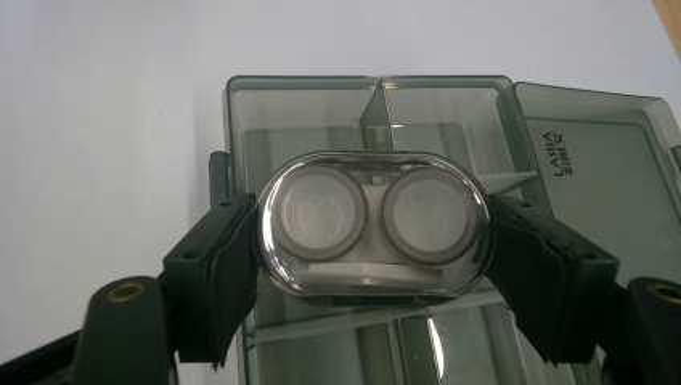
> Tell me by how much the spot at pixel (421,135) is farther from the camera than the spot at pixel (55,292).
5.2 centimeters
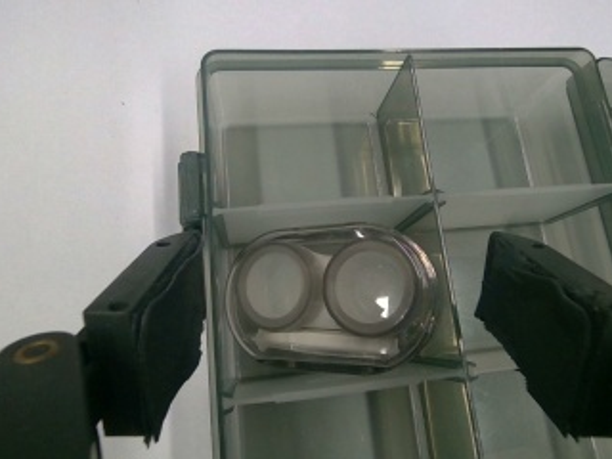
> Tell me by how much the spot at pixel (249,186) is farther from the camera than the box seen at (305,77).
2.4 centimeters
